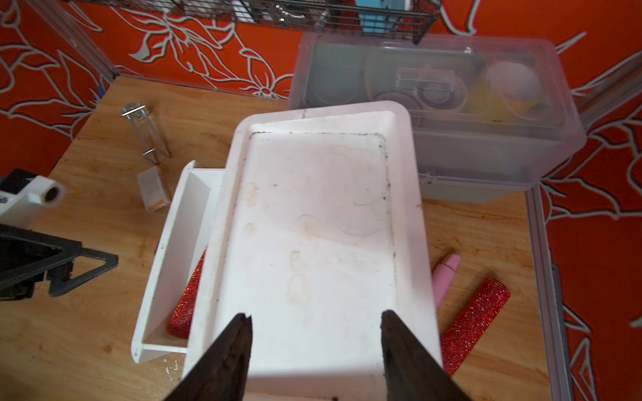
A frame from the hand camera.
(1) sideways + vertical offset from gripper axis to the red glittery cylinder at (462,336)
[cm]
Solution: right by 23.7 and down by 26.7
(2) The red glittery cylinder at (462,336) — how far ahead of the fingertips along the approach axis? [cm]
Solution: 17.2
